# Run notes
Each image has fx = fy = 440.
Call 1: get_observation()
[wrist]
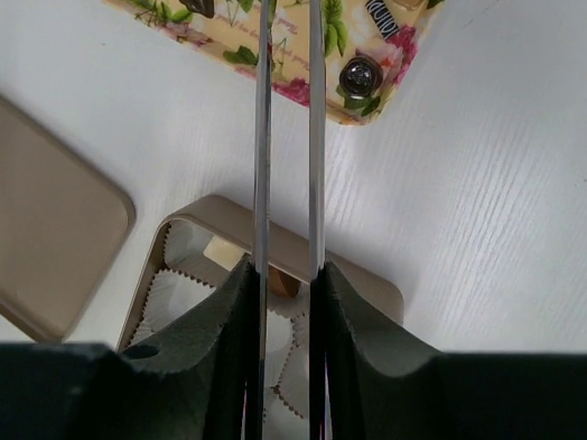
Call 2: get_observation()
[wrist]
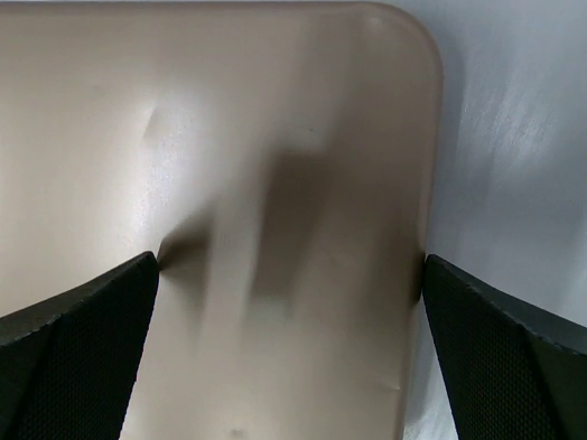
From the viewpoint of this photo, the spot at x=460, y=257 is 157 millimeters away.
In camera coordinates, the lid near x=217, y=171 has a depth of 138 millimeters.
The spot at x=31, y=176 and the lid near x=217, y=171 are 70 millimeters apart.
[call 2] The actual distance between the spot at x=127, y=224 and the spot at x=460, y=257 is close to 117 millimeters.
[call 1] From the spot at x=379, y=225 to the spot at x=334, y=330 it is 241 millimeters.
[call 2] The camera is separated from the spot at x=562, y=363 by 72 millimeters.
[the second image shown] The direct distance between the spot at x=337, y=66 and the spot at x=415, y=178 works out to 39 millimeters.
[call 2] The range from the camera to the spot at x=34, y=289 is 164 millimeters.
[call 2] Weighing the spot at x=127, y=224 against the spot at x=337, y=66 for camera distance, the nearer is the spot at x=337, y=66.
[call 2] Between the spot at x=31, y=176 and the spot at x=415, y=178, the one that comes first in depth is the spot at x=415, y=178.
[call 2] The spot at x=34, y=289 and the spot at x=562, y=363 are 170 millimeters apart.
